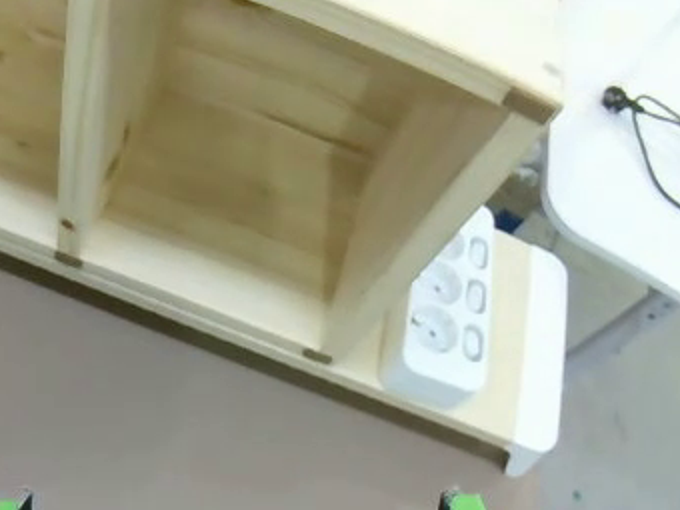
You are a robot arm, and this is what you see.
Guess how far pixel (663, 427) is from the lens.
1.893 m.
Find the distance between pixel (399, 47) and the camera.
0.288 m.
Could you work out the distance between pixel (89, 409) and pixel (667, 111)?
0.949 m.
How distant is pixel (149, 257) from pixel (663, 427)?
1.820 m.
